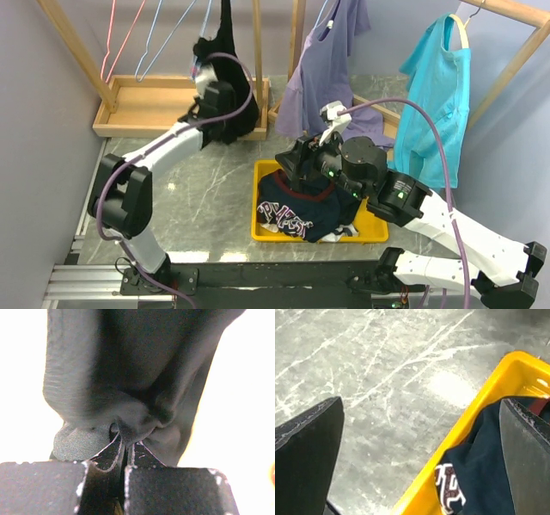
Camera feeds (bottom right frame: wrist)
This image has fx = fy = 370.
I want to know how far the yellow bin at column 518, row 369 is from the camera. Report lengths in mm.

416 mm

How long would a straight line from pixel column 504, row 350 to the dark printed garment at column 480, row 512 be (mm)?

237 mm

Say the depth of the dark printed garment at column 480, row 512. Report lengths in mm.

325 mm

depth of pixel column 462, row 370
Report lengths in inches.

19.5 in

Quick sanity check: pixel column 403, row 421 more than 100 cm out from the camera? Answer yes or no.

no

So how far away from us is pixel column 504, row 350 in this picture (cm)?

47.9 cm

